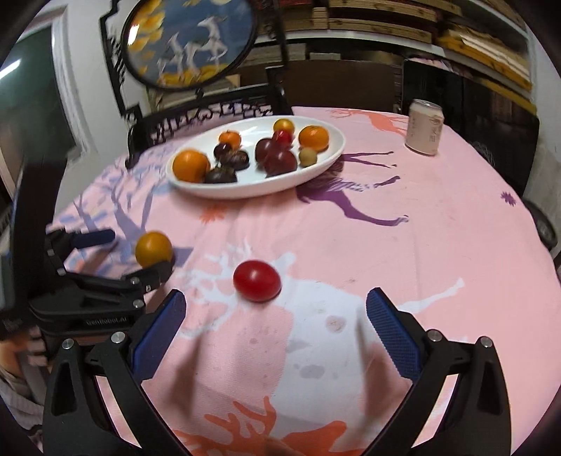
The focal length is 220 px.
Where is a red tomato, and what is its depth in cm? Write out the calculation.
Location: (256, 279)
Opposite edges: (239, 265), (274, 296)
Apparent size = sqrt((274 - 239)^2 + (296 - 265)^2) = 47 px
Actual size: about 3.3 cm
Depth = focal length * actual size / apparent size = 220 * 3.3 / 47 = 15.4 cm
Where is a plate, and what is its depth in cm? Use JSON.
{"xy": [252, 182], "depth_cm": 19.4}
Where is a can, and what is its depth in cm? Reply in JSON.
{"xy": [425, 124], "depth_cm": 25.9}
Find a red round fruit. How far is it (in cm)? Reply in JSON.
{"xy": [281, 135], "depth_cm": 30.0}
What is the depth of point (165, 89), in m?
0.350
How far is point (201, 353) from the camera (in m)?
0.123
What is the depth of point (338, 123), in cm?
40.8
